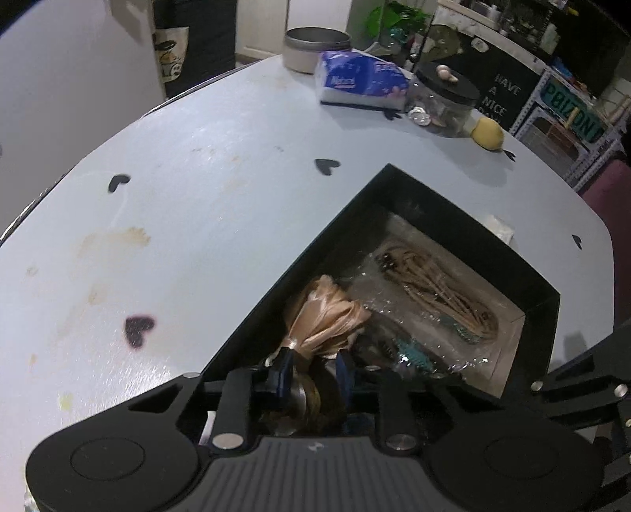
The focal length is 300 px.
> how far away is the point at (217, 246) from the camera in this shot
Use cm.
23.4
> The point at (469, 344) or the point at (254, 166), which one's closer?
point at (469, 344)
> Determine whether the point at (246, 321) is located at a distance greater than 20 centimetres from the camera.
no
> At what distance from the camera does the black box at (465, 220) appear (cm)?
19.4
> Is the point at (357, 152) nearer the camera than the point at (399, 293), or is it the reverse?
point at (399, 293)
> Find the real distance, not the image one, between the black box at (465, 220) and the point at (399, 293). Use cm.
7.7
